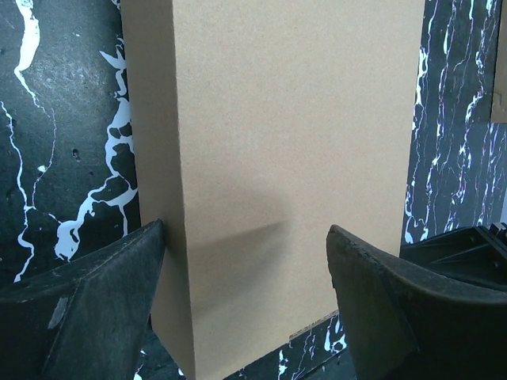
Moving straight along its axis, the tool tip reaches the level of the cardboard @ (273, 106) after 4.0 cm.
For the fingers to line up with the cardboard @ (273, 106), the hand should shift 1.3 cm right.
